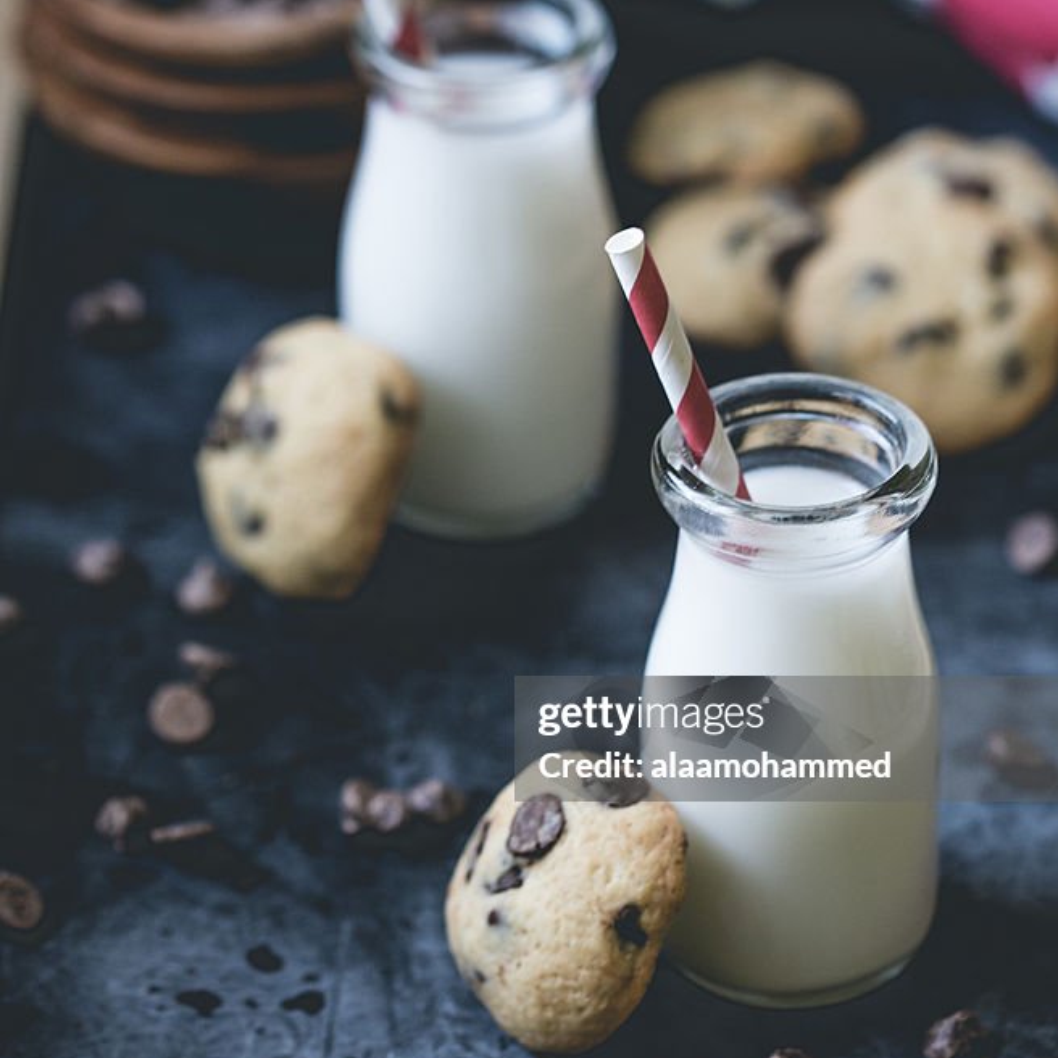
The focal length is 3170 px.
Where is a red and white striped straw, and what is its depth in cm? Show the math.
Pixel: (676, 362)
Edge pixels: (623, 229), (736, 495)
Apparent size = sqrt((736 - 623)**2 + (495 - 229)**2) = 289 px
Actual size ~ 6.1 cm
Distance from the camera = focal length * actual size / apparent size = 3170 * 6.1 / 289 = 66.9 cm
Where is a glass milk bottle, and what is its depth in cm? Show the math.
Pixel: (834, 662)
Edge pixels: (805, 374), (810, 1003)
Apparent size = sqrt((810 - 805)**2 + (1003 - 374)**2) = 629 px
Actual size ~ 13.7 cm
Distance from the camera = focal length * actual size / apparent size = 3170 * 13.7 / 629 = 69.0 cm
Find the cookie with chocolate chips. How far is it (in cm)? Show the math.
Pixel: (949, 281)
Edge pixels: (883, 387), (1031, 149)
Apparent size = sqrt((1031 - 883)**2 + (387 - 149)**2) = 280 px
Actual size ~ 7.5 cm
Distance from the camera = focal length * actual size / apparent size = 3170 * 7.5 / 280 = 84.9 cm
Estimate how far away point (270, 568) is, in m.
0.803
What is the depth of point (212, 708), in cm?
78.1
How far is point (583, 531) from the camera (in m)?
0.842
